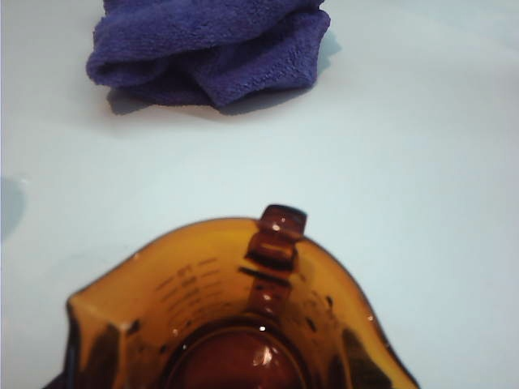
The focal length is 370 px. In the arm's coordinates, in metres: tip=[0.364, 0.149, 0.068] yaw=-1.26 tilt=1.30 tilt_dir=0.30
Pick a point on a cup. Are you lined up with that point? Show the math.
Cup: pixel (236, 324)
Spot straight below the gripper: (231, 371)
Error right in the image ≈ 0.000 m
Error up in the image ≈ 0.015 m
Image right, in the arm's axes = (cos(yaw), sin(yaw)) = (cos(-1.26), sin(-1.26)) = (0.306, -0.952)
Image up, in the arm's axes = (-sin(yaw), cos(yaw)) = (0.952, 0.306)
Move = error right × image right + error up × image up = 0.000 × (0.306, -0.952) + 0.015 × (0.952, 0.306) = (0.014, 0.005) m
New position = tip + move = (0.364, 0.149) + (0.014, 0.005) = (0.378, 0.154) m
Distance to move = √(0.014² + 0.005²) = 0.015 m
Lined up (within 0.02 m)? 0.015 < 0.02, so yes
